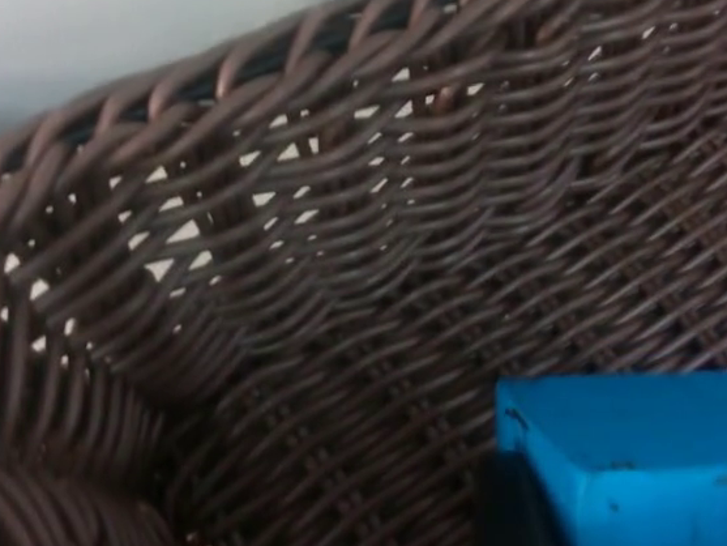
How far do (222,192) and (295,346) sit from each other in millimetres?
44

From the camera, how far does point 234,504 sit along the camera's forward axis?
0.153m

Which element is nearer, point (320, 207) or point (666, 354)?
point (320, 207)

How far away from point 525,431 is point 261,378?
0.217 feet

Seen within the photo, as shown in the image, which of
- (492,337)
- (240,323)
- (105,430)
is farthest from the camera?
(492,337)

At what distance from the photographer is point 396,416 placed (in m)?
0.165

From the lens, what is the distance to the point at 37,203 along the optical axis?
11.4 centimetres

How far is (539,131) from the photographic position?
0.558 ft

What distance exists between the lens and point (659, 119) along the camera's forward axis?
0.644 feet

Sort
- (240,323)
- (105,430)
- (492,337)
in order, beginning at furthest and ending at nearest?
(492,337) > (240,323) > (105,430)

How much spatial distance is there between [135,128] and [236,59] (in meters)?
0.019

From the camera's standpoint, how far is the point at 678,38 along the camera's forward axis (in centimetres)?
17.7

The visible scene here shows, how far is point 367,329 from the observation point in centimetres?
17.1

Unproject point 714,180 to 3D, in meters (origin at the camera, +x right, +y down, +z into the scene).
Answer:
(0.089, -0.023, 0.202)

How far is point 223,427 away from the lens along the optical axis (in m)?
0.158

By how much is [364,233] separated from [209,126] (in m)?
0.048

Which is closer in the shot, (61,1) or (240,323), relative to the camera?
(240,323)

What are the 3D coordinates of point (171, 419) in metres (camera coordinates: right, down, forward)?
(-0.037, 0.028, 0.156)

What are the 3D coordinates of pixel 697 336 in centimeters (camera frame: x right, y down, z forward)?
(7.8, 1.5, 18.5)

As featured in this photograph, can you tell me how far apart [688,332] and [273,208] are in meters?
0.103

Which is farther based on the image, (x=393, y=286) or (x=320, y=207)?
(x=393, y=286)

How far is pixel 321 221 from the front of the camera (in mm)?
154

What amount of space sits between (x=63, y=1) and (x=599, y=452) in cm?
16.2
